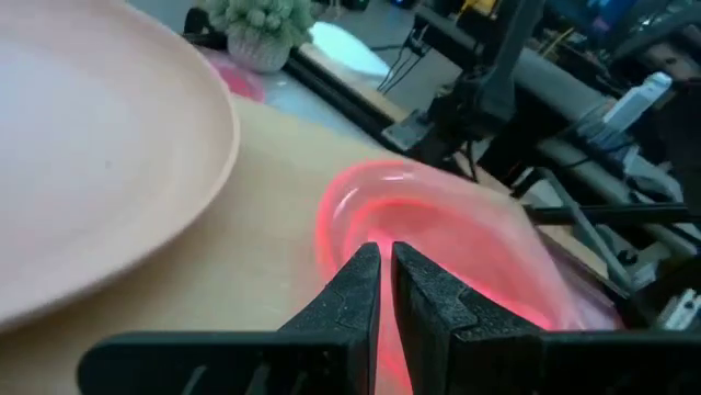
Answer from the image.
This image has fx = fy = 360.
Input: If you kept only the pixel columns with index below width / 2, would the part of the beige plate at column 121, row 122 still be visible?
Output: yes
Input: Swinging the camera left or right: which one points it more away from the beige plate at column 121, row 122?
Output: right
